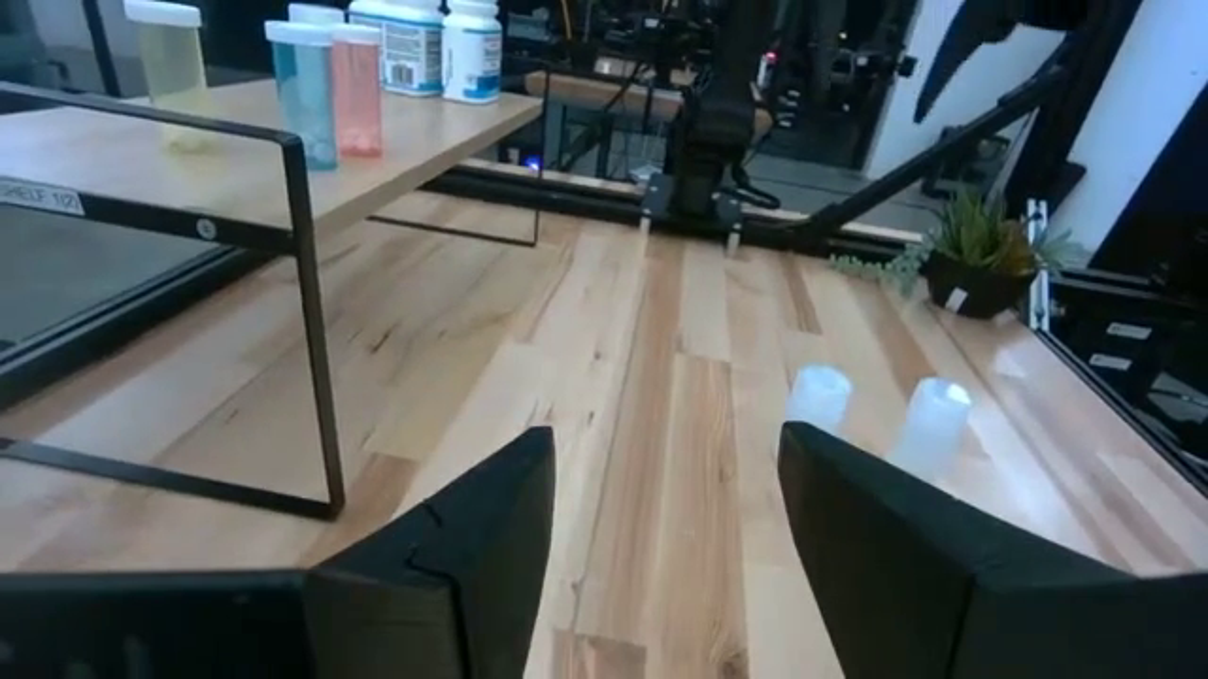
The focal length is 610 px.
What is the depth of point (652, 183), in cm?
77.4
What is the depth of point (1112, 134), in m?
2.254
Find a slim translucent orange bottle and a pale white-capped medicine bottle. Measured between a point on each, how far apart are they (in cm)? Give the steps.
Slim translucent orange bottle: at (353, 38), depth ≈ 29.3 cm
Pale white-capped medicine bottle: at (472, 27), depth ≈ 49.0 cm
Difference in the image plane ≈ 10.9 cm
Depth difference = 49.0 - 29.3 = 19.7 cm
Distance = sqrt(difference in the image plane^2 + depth difference^2) = sqrt(10.9^2 + 19.7^2) = 22.5 cm
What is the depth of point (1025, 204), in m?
0.649
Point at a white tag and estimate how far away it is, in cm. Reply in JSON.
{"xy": [27, 195], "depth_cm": 23.0}
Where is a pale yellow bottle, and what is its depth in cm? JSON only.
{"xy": [161, 65], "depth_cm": 27.0}
